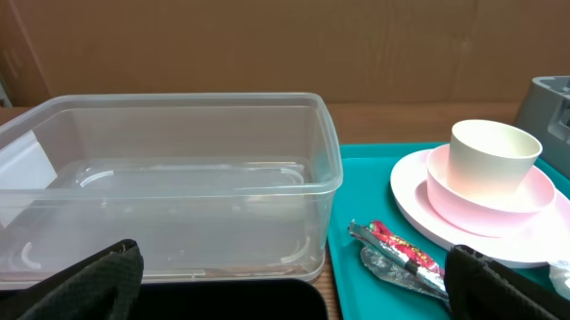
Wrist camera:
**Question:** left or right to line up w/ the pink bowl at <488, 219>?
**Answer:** right

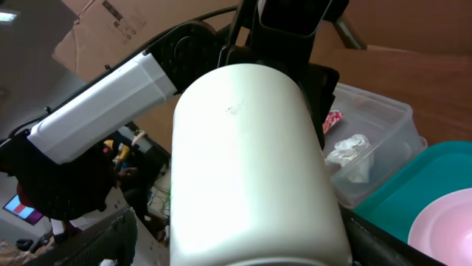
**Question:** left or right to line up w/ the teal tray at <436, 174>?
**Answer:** right

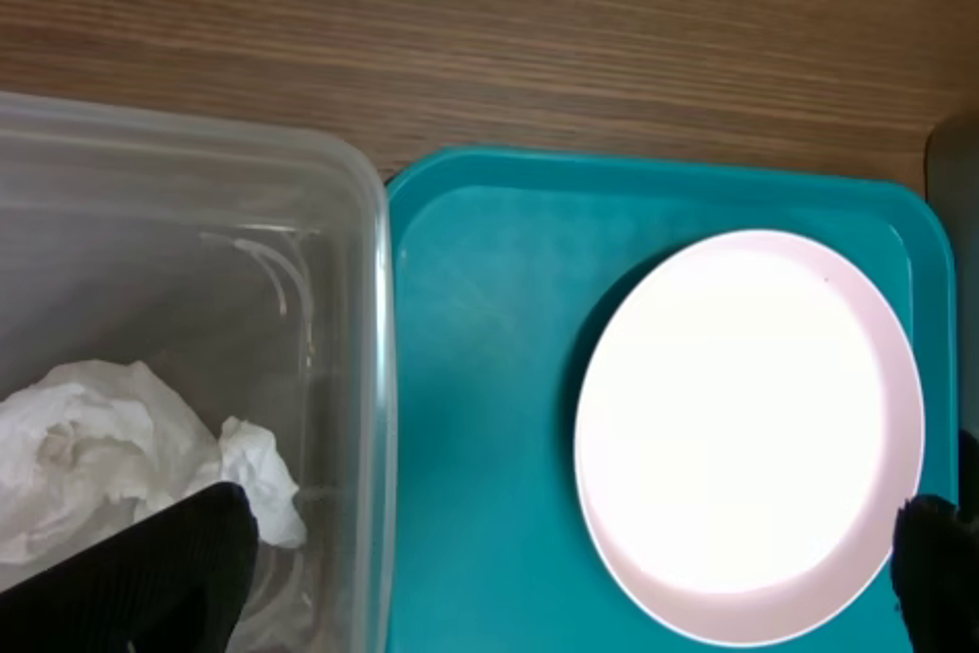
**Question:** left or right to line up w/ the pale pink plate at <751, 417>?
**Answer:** right

